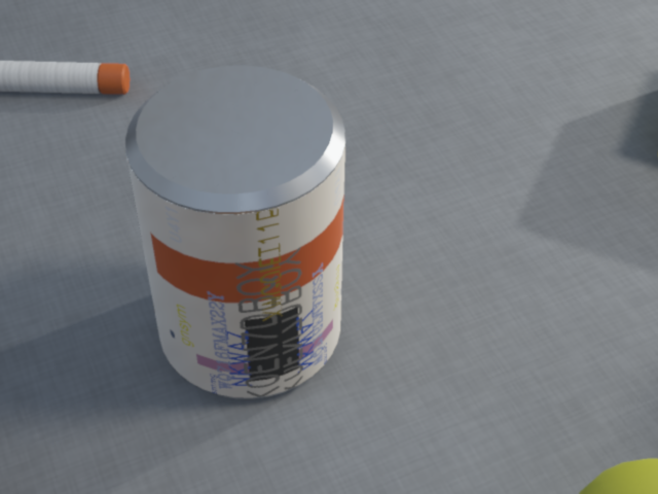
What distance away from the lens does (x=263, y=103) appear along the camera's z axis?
35.0cm

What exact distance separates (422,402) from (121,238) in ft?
0.51

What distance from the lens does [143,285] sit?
439mm

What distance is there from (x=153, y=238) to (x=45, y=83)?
20.6cm

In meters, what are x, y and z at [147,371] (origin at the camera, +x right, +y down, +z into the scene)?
(-0.072, 0.049, 0.408)

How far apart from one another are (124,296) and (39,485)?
0.301 ft

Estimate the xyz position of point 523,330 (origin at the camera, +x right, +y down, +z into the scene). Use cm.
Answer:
(8.1, 3.5, 42.4)

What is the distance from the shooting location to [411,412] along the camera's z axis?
1.299ft

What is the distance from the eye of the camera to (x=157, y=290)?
37.2 cm

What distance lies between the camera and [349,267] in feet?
1.47

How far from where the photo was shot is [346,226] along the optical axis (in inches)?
18.26

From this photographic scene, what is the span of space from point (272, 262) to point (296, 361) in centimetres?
6.0

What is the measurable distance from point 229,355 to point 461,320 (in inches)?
4.17

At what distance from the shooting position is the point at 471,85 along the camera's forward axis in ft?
1.75

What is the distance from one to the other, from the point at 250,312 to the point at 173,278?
2.9 cm

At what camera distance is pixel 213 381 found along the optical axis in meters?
0.39

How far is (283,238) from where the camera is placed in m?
0.33

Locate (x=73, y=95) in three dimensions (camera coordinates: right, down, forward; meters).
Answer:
(-0.132, -0.078, 0.527)

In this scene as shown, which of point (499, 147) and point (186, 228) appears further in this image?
point (499, 147)
